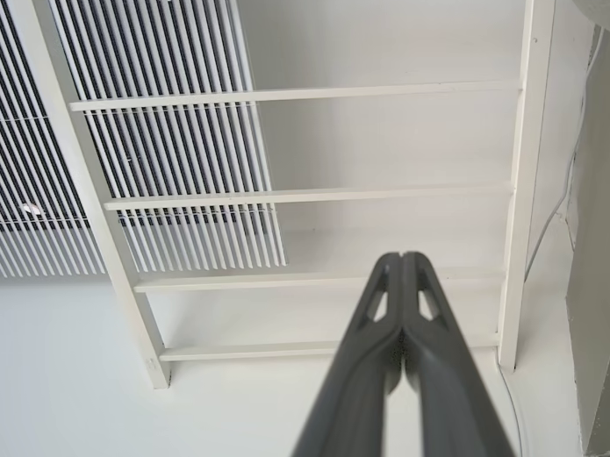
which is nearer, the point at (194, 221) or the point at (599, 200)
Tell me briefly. The point at (599, 200) is nearer the lens.
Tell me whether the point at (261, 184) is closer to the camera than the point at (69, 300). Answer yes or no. Yes
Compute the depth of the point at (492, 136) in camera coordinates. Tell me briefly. Roughly 774 millimetres from the viewpoint.
